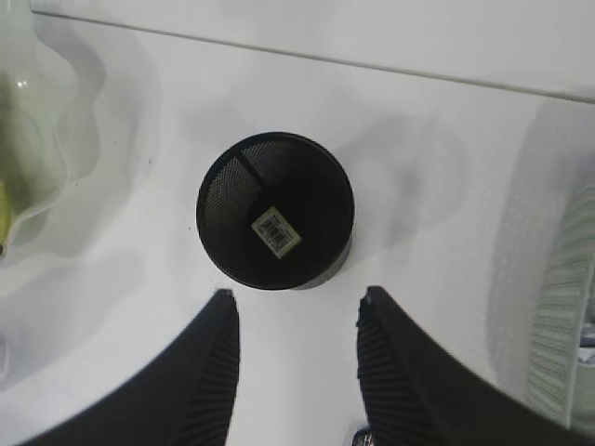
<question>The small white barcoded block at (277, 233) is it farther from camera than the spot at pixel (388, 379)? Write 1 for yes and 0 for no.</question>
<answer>1</answer>
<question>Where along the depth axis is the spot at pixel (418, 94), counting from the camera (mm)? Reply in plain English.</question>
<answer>I'd say 341 mm.</answer>
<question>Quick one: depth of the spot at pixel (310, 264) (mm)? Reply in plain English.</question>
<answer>Approximately 321 mm.</answer>
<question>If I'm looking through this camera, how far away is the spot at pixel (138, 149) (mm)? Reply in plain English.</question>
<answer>Roughly 363 mm from the viewpoint.</answer>
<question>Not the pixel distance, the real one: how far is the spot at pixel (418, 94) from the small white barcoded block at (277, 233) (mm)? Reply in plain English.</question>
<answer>~148 mm</answer>
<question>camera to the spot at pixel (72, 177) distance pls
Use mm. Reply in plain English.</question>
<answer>366 mm.</answer>
